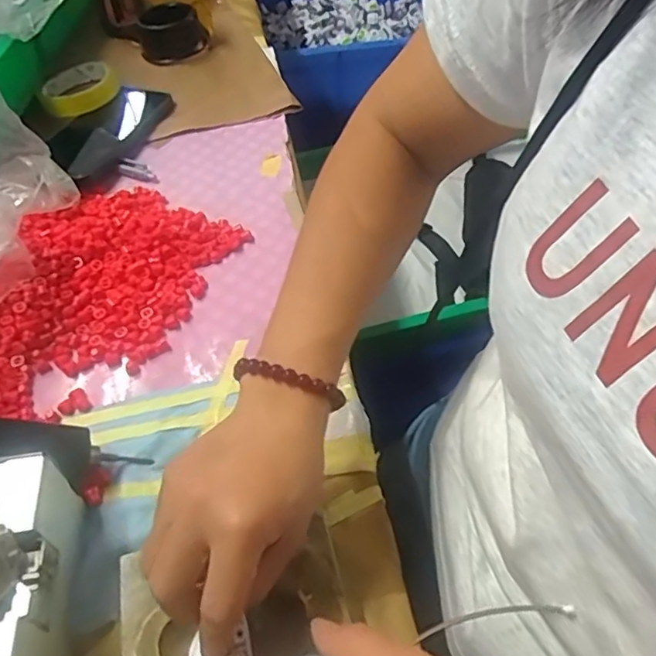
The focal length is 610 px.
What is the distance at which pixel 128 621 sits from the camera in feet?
1.088

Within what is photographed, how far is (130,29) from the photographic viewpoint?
735mm

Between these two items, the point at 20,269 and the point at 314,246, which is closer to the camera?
the point at 314,246

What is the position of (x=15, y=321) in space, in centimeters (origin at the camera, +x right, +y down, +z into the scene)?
(-23.8, -0.6, 45.8)

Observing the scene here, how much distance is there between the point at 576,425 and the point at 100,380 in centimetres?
34.3

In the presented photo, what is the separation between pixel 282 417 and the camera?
0.310 metres

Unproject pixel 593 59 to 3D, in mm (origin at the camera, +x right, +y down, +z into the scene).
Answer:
(88, -89, 193)

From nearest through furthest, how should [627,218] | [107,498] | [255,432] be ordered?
[627,218], [255,432], [107,498]

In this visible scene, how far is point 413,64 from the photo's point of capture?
0.343 meters

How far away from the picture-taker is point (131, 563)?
1.142ft

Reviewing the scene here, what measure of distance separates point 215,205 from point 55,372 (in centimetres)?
19.6

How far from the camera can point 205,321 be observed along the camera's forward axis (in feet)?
1.539

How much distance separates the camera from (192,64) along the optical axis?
2.235ft

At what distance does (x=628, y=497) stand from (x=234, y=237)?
382mm

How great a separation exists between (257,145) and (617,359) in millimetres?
471

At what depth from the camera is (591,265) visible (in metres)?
0.195

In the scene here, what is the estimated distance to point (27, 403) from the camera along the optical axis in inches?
17.06

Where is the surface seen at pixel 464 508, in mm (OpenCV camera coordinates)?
(79, 102, 364)

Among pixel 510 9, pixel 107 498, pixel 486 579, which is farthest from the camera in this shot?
pixel 107 498

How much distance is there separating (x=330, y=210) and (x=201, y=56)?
44.6 cm

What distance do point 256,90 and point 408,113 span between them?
1.135 feet

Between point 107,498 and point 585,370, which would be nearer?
point 585,370

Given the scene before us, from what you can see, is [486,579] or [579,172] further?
[486,579]
